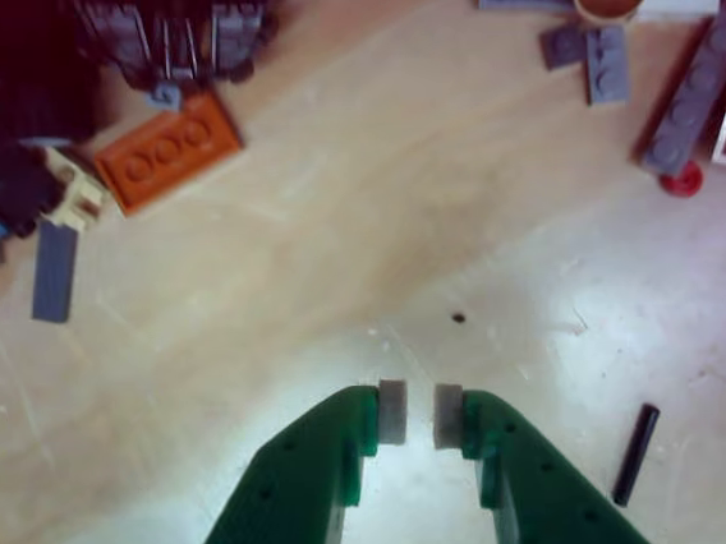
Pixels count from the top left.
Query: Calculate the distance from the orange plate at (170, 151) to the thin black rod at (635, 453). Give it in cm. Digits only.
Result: 22.9
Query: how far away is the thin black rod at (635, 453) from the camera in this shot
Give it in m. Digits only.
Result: 0.181
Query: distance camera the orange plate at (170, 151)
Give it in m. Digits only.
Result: 0.187
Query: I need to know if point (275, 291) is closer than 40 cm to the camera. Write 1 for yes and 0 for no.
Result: 1
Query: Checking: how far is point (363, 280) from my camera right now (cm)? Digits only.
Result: 18.5
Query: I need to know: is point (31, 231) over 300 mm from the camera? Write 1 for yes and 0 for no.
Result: 0
